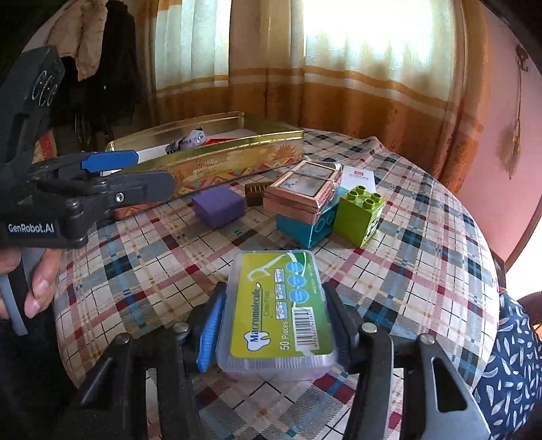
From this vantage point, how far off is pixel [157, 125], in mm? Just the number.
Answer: 1226
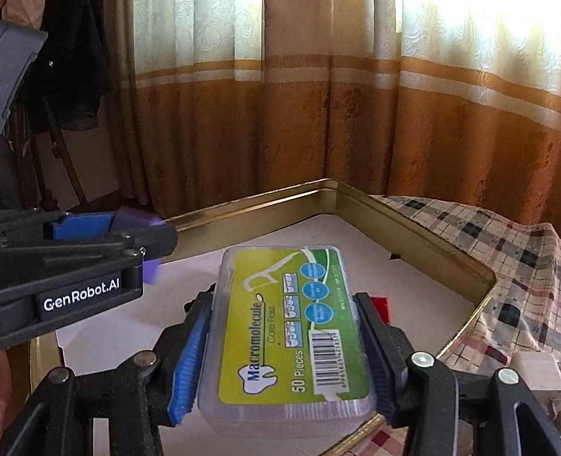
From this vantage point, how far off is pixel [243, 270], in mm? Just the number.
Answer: 116
